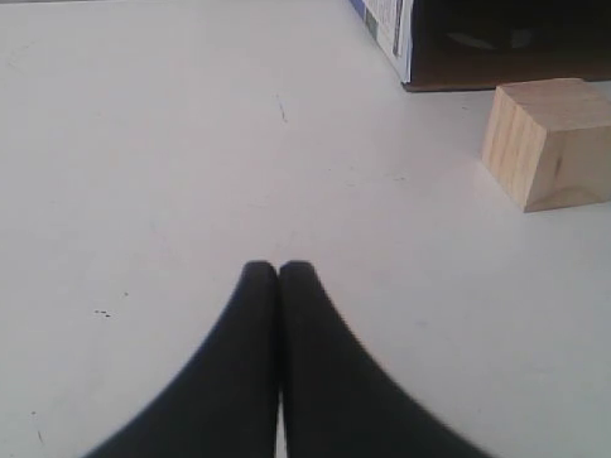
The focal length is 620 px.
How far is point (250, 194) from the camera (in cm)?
39.1
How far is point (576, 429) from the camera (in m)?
0.262
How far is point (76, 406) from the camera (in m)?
0.266
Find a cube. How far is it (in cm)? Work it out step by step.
Pixel: (557, 140)
Edge pixels: (552, 79), (566, 206)
Size in pixels = √((566 - 552)² + (206 - 79)²) = 128 px
Actual size ≈ 8.1 cm
Distance from the camera = focal length × actual size / size in pixels = 620 × 8.1 / 128 = 39.2 cm
